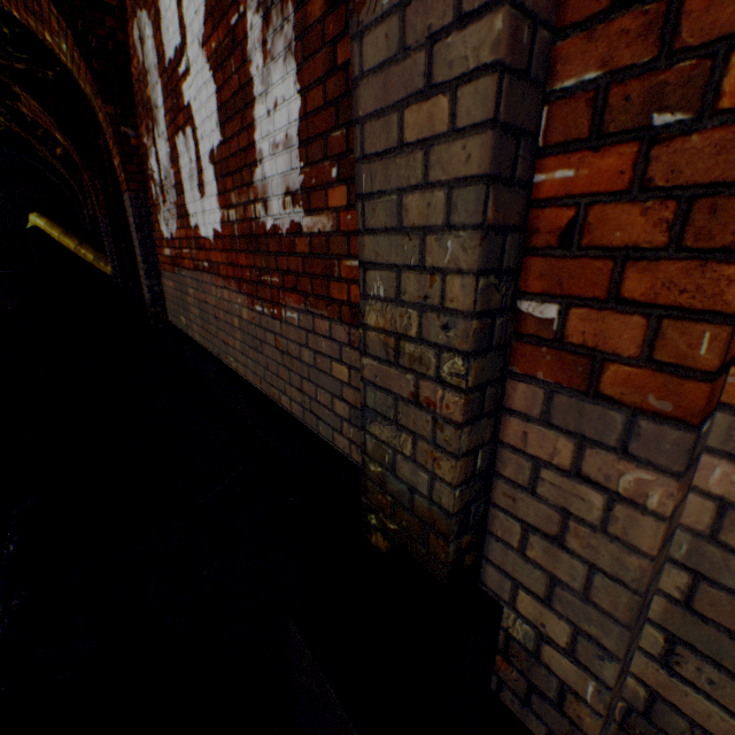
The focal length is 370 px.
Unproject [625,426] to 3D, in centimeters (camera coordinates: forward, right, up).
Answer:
(70, 49, -11)

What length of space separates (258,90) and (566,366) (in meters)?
1.96

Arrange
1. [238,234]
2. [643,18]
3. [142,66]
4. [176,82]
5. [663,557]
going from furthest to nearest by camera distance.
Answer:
[142,66]
[176,82]
[238,234]
[663,557]
[643,18]

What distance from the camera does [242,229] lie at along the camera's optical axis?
7.54 ft

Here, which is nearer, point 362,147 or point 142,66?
point 362,147

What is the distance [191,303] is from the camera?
149 inches

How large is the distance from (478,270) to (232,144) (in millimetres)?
2060

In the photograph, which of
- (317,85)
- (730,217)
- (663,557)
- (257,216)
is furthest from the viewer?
(257,216)

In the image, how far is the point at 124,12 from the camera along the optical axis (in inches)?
142

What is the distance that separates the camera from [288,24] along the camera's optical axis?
1504 millimetres

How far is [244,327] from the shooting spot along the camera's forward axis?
2627 millimetres

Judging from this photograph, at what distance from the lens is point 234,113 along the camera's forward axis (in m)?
2.08

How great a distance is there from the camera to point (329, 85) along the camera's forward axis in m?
1.37

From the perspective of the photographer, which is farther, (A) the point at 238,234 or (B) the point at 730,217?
(A) the point at 238,234

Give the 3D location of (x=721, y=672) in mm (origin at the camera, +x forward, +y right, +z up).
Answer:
(786, 758, -652)

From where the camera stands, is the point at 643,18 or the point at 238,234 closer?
the point at 643,18

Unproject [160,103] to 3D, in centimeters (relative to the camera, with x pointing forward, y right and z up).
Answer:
(329, -186, 236)

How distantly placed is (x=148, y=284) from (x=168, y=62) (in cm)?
258

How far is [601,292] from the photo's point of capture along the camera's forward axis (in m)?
0.69

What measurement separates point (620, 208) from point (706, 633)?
3.00ft

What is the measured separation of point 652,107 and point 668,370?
1.40ft

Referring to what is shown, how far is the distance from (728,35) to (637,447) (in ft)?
2.09

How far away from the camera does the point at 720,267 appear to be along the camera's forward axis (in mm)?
559
